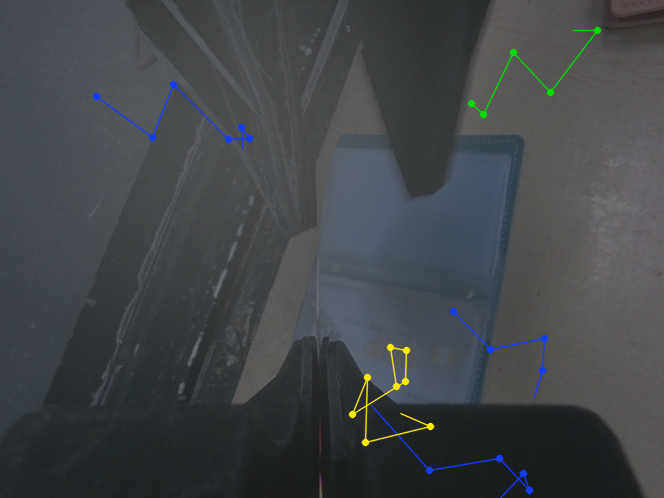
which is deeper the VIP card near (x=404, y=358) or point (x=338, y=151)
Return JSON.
{"answer": "point (x=338, y=151)"}
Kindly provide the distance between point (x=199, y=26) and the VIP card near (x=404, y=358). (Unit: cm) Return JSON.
{"answer_cm": 16.6}
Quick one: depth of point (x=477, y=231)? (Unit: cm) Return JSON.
{"answer_cm": 21.9}
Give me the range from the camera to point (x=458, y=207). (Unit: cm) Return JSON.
{"answer_cm": 22.5}
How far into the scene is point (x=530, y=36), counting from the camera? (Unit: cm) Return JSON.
{"answer_cm": 24.6}
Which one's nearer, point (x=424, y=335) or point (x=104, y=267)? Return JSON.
{"answer": "point (x=424, y=335)"}
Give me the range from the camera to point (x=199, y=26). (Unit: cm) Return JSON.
{"answer_cm": 11.3}
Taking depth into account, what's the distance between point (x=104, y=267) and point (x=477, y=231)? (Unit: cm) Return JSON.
{"answer_cm": 26.4}
